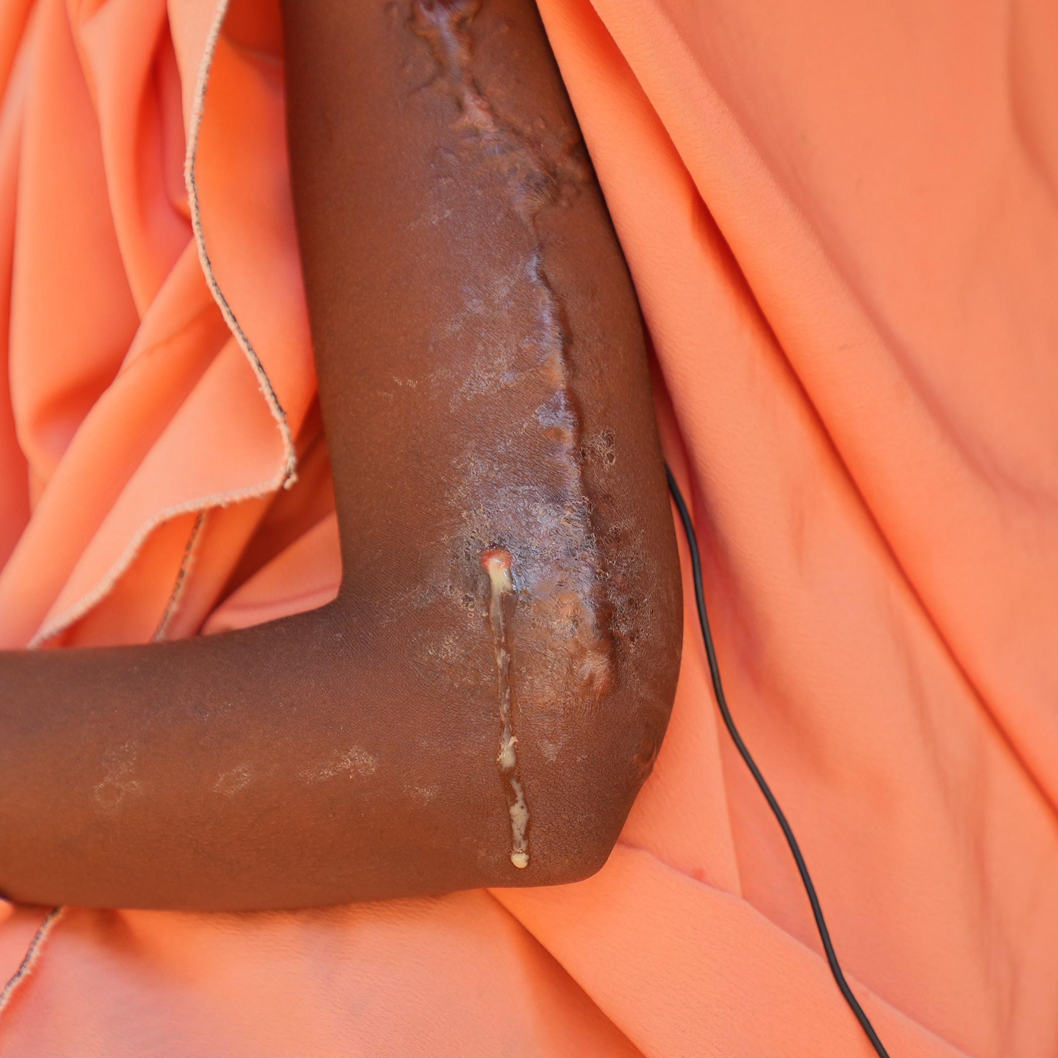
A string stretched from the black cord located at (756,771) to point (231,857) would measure 5.6 inches.
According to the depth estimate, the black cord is 15.8 inches from the camera.
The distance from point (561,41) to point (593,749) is 7.2 inches.
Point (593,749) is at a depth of 13.8 inches.
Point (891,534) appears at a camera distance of 16.5 inches.
